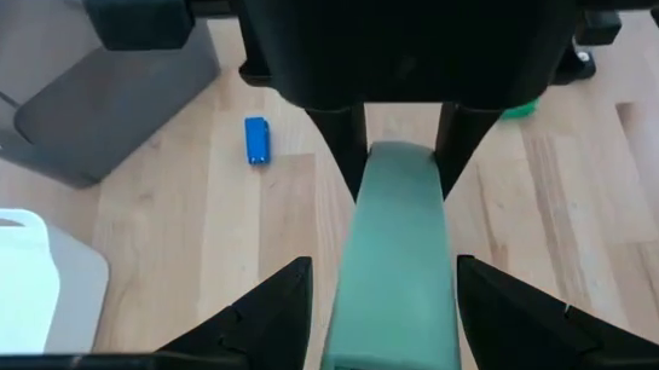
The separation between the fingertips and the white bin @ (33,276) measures 333mm.
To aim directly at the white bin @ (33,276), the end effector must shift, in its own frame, down.
